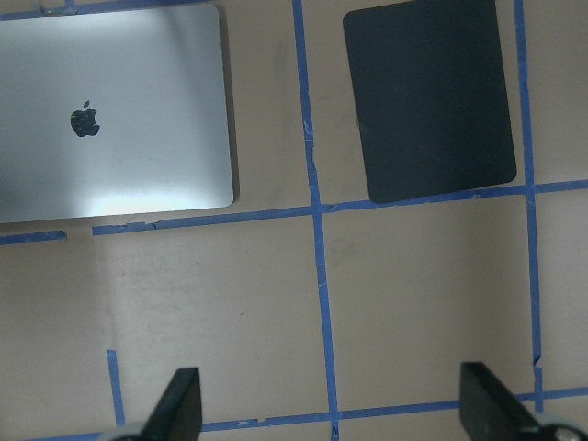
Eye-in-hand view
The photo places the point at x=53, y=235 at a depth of 47.0 cm.
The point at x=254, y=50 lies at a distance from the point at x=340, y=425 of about 43.4 cm.
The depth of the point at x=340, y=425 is 49.2 cm.
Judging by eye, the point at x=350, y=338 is 48.3 cm from the camera.
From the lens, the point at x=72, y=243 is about 47.1 cm away.
